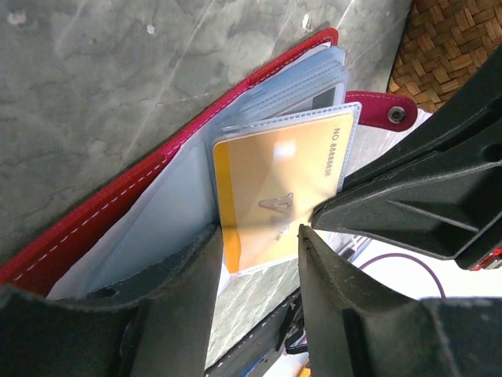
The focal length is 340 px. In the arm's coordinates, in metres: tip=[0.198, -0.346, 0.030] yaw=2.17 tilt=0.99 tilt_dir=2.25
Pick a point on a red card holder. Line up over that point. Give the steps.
Red card holder: pixel (37, 267)
Spot straight below the gripper: (253, 227)
Gap right in the picture ≈ -0.068 m
Gap up in the picture ≈ 0.046 m (as if seen from straight overhead; perspective puts the point's pixel below the landing spot)
Picture right, in the arm's axes = (cos(yaw), sin(yaw)) = (cos(2.17), sin(2.17)) = (-0.564, 0.826)
Picture up, in the arm's axes = (-sin(yaw), cos(yaw)) = (-0.826, -0.564)
Move = gap right × picture right + gap up × picture up = -0.068 × (-0.564, 0.826) + 0.046 × (-0.826, -0.564) = (0.000, -0.082) m
Target = tip + move = (0.198, -0.346) + (0.000, -0.082) = (0.198, -0.428) m
Distance to move = √(0.000² + (-0.082)²) = 0.082 m
Lined up before moving (within 0.02 m)? 0.082 ≥ 0.02, so no
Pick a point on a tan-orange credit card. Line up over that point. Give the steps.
Tan-orange credit card: pixel (279, 165)
Spot straight below the gripper: (253, 227)
Gap right in the picture ≈ 0.012 m
Gap up in the picture ≈ 0.030 m
Picture right, in the arm's axes = (cos(yaw), sin(yaw)) = (cos(2.17), sin(2.17)) = (-0.564, 0.826)
Picture up, in the arm's axes = (-sin(yaw), cos(yaw)) = (-0.826, -0.564)
Move = gap right × picture right + gap up × picture up = 0.012 × (-0.564, 0.826) + 0.030 × (-0.826, -0.564) = (-0.032, -0.007) m
Target = tip + move = (0.198, -0.346) + (-0.032, -0.007) = (0.166, -0.353) m
Distance to move = √((-0.032)² + (-0.007)²) = 0.033 m
Lined up before moving (within 0.02 m)? 0.033 ≥ 0.02, so no
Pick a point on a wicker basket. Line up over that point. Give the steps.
Wicker basket: pixel (457, 29)
Spot straight below the gripper: (253, 227)
Gap right in the picture ≈ 0.190 m
Gap up in the picture ≈ 0.031 m
Picture right, in the arm's axes = (cos(yaw), sin(yaw)) = (cos(2.17), sin(2.17)) = (-0.564, 0.826)
Picture up, in the arm's axes = (-sin(yaw), cos(yaw)) = (-0.826, -0.564)
Move = gap right × picture right + gap up × picture up = 0.190 × (-0.564, 0.826) + 0.031 × (-0.826, -0.564) = (-0.133, 0.139) m
Target = tip + move = (0.198, -0.346) + (-0.133, 0.139) = (0.065, -0.207) m
Distance to move = √((-0.133)² + 0.139²) = 0.192 m
Lined up before moving (within 0.02 m)? 0.192 ≥ 0.02, so no
